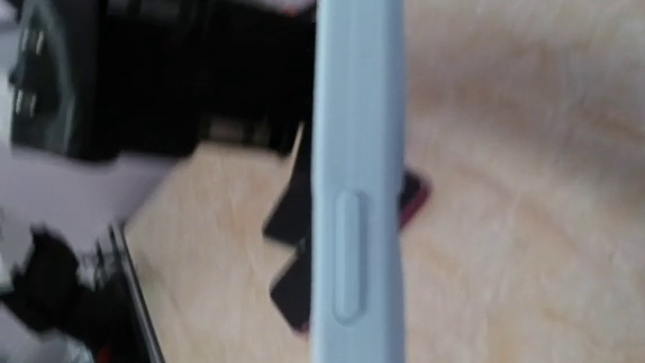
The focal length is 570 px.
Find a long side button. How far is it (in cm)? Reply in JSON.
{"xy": [351, 223], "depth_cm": 7.5}
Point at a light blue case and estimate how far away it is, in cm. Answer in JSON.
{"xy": [373, 310], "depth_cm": 7.5}
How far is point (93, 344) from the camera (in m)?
0.565
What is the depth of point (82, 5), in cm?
15.7
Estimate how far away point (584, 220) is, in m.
0.329
